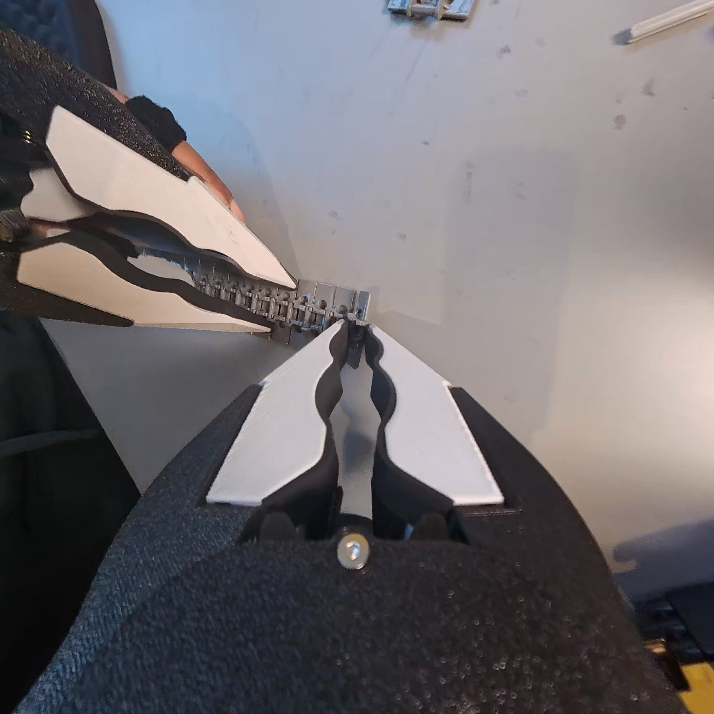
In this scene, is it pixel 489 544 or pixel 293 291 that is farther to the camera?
pixel 293 291

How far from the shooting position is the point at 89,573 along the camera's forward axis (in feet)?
0.700

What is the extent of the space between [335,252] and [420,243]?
0.147 ft

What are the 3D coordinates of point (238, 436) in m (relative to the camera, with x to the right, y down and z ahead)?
(-0.031, 0.021, 0.078)

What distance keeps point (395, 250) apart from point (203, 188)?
88 millimetres

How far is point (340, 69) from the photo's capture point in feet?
0.488

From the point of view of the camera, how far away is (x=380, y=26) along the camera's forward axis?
0.140 m

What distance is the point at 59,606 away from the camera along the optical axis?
198 millimetres

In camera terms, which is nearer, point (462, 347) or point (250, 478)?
point (250, 478)

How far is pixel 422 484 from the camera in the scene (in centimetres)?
6.7

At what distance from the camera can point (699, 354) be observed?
115 mm

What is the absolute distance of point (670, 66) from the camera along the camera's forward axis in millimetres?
108

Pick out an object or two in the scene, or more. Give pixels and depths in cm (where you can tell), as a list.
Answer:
- single grey track link (355, 349)
- pale rod (664, 19): 10.4 cm

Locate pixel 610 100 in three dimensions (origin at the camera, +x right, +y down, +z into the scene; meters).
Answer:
(0.097, -0.098, 0.115)

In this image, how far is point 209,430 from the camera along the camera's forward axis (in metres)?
0.079

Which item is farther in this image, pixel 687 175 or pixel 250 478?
pixel 687 175

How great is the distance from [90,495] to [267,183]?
254 millimetres

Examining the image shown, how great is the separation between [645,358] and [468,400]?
89mm
